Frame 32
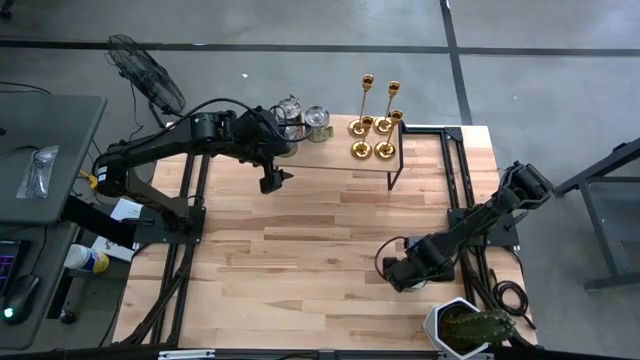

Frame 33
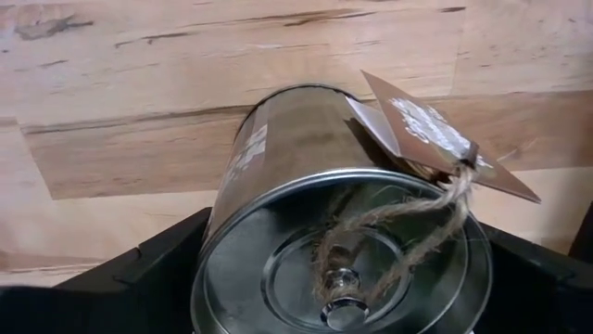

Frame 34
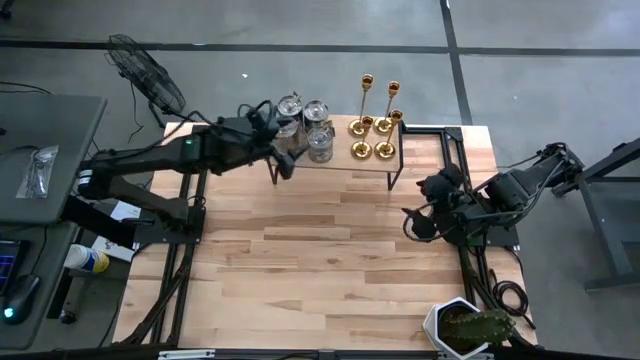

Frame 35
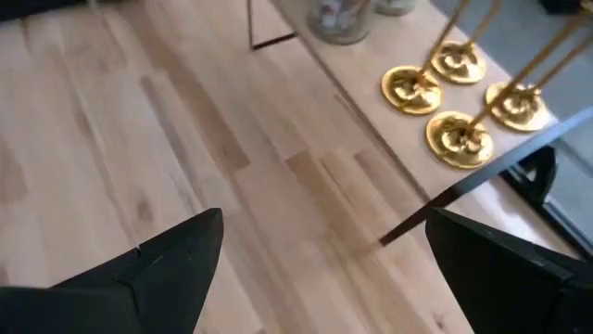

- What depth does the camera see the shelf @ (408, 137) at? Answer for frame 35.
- 12.0 inches
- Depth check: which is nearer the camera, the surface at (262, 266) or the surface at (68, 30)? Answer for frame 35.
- The surface at (262, 266)
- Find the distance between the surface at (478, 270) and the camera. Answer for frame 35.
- 3.2 inches
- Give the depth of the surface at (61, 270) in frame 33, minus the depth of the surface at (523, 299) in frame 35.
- 4.3 inches
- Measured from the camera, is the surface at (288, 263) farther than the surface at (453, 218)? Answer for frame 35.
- Yes
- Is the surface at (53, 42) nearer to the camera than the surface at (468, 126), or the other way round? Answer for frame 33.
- The surface at (53, 42)
